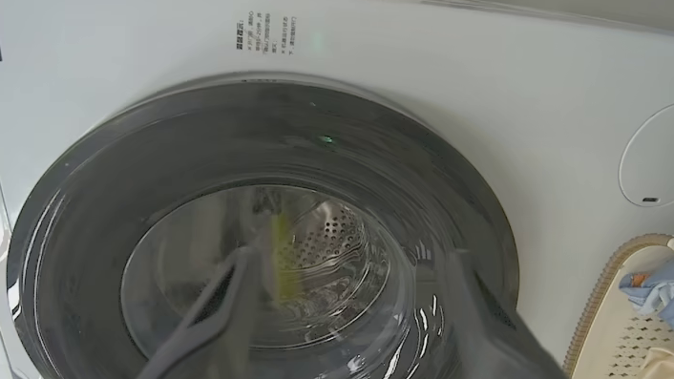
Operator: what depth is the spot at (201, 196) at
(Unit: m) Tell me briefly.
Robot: The spot at (201, 196) appears at a camera distance of 0.378 m.
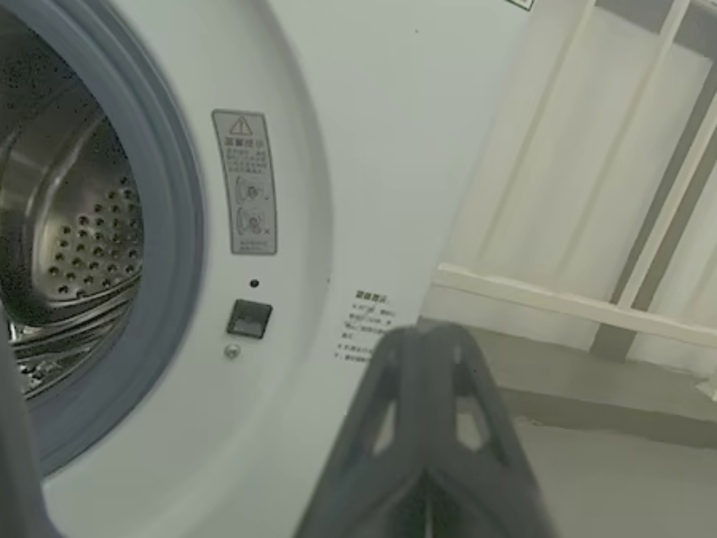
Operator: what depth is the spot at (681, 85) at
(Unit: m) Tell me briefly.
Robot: The spot at (681, 85) appears at a camera distance of 1.190 m.
